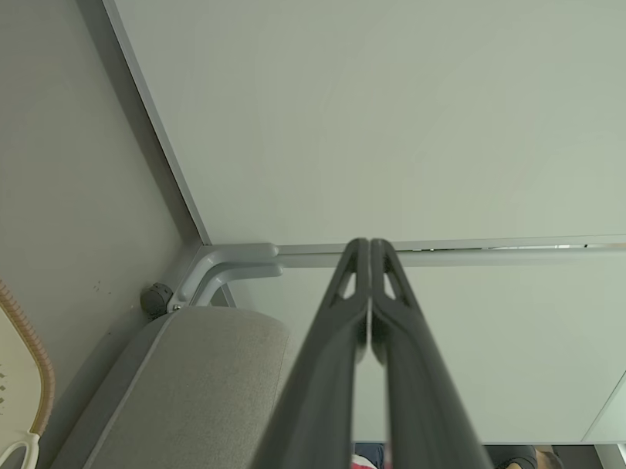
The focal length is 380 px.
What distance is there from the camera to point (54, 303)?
613 millimetres

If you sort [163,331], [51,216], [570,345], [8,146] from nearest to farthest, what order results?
[8,146] → [51,216] → [163,331] → [570,345]

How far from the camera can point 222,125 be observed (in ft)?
2.415

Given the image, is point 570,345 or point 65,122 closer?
point 65,122

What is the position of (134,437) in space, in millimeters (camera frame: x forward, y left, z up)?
(534, 239, -275)

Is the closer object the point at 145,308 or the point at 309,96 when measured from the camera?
the point at 309,96

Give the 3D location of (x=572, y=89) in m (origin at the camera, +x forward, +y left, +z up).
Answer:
(0.591, -0.443, 0.249)

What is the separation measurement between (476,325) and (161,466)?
2.645 feet

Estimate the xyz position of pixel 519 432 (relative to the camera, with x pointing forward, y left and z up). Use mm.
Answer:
(1326, -771, -744)

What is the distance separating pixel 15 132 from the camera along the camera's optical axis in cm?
55.5

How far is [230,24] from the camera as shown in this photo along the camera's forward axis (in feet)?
2.042

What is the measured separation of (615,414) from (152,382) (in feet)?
4.906

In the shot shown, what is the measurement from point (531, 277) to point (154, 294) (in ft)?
2.806

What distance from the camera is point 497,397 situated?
1197mm

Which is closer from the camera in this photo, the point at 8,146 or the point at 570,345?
the point at 8,146

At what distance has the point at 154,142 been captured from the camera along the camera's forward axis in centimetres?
86.1

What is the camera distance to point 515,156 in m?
0.684

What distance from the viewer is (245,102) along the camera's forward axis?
2.297ft

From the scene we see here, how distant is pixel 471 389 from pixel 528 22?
106.8cm

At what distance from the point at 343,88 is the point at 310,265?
434mm

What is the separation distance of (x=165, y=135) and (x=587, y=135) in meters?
0.800

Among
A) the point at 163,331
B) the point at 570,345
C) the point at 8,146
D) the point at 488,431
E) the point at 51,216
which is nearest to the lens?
the point at 8,146

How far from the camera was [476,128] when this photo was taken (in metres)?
0.662
